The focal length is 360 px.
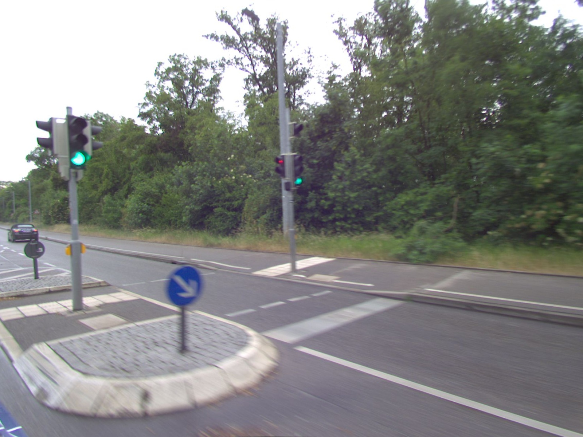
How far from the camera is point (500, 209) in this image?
1116 cm

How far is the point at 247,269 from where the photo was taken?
10.7 meters

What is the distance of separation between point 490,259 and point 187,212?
684 inches

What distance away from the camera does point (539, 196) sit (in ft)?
35.6

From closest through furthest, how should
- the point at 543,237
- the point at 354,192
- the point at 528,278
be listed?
the point at 528,278 < the point at 543,237 < the point at 354,192

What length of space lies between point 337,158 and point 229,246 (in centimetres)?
672

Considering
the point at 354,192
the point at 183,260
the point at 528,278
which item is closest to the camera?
the point at 528,278

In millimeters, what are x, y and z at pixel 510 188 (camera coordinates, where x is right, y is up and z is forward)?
(7135, 945, 12302)

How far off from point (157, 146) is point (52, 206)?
2806 centimetres

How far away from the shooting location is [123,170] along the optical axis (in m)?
39.7

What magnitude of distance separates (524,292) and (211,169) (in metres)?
18.9

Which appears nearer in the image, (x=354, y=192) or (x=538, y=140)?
(x=538, y=140)

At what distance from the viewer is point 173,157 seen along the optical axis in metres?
34.9

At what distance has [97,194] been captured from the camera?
124 ft

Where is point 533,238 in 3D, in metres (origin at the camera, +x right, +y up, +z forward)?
(7.58, -0.61, 11.86)

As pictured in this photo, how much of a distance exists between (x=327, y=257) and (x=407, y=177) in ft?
17.8

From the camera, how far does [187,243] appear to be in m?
18.3

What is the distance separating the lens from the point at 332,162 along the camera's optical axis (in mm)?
16719

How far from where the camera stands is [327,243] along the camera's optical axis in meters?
13.1

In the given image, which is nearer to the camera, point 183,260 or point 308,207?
point 183,260

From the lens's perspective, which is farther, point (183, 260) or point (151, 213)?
point (151, 213)

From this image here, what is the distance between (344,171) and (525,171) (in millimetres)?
6177

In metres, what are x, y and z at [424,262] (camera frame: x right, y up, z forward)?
(3.51, -1.12, 9.83)
